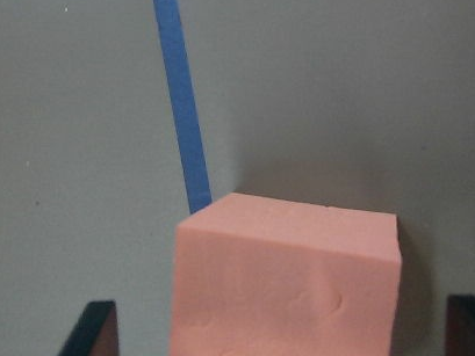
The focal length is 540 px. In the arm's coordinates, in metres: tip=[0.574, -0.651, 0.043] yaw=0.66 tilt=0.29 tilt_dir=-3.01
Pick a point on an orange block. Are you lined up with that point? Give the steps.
Orange block: pixel (286, 285)
Going straight down, the gripper lands at: (278, 310)
Offset right in the picture ≈ 0.006 m
Offset up in the picture ≈ 0.012 m
Picture right, in the arm's axes = (cos(yaw), sin(yaw)) = (cos(0.66), sin(0.66)) = (0.790, 0.613)
Picture up, in the arm's axes = (-sin(yaw), cos(yaw)) = (-0.613, 0.790)
Move = offset right * picture right + offset up * picture up = 0.006 * (0.790, 0.613) + 0.012 * (-0.613, 0.790) = (-0.003, 0.013) m
Target = tip + move = (0.574, -0.651) + (-0.003, 0.013) = (0.571, -0.638) m
Distance to move = sqrt((-0.003)^2 + 0.013^2) = 0.013 m
Lined up (within 0.02 m)? 0.013 < 0.02, so yes
